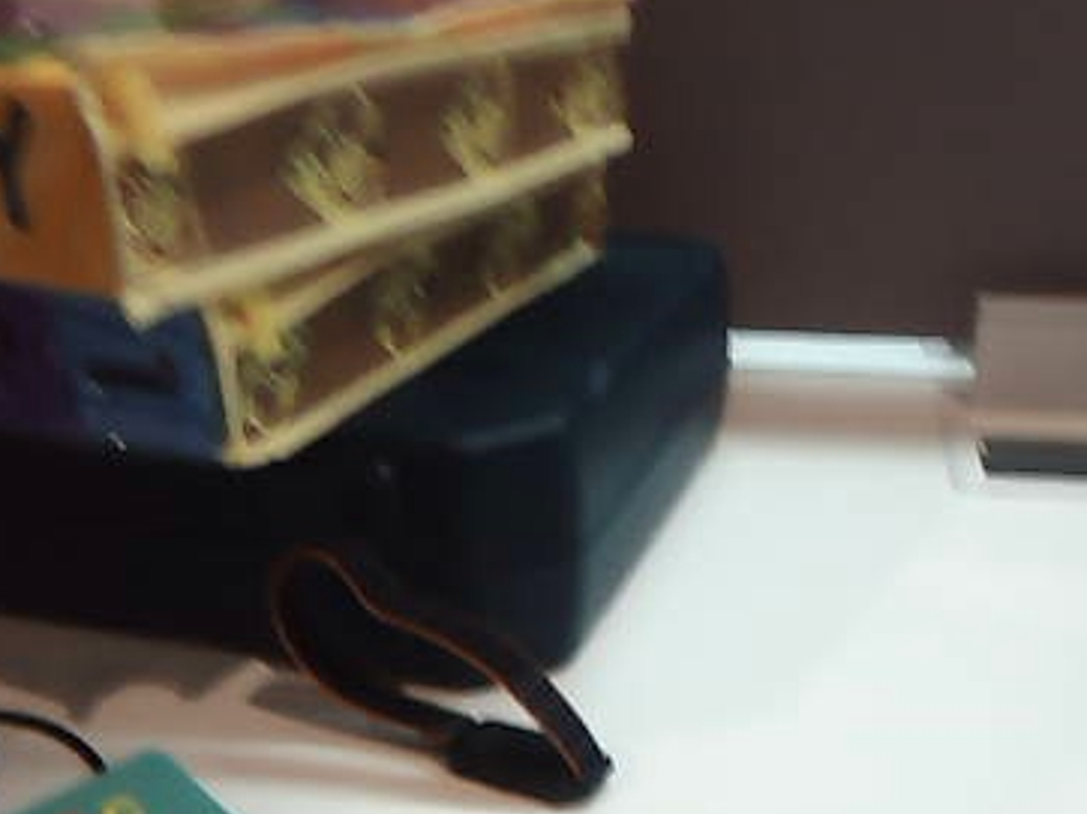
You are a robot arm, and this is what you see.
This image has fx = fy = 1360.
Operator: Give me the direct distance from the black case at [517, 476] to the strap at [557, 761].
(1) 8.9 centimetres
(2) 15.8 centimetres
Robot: (1) 8.9 centimetres
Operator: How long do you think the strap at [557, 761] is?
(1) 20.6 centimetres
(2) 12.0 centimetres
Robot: (2) 12.0 centimetres
